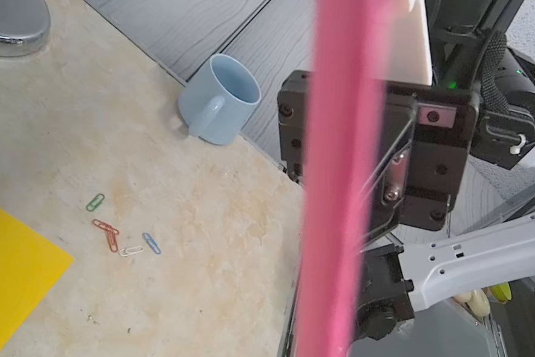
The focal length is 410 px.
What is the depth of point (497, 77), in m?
0.267
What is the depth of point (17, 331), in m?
0.324
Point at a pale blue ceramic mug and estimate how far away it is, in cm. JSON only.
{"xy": [221, 96], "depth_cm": 55.0}
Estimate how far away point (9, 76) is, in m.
0.437
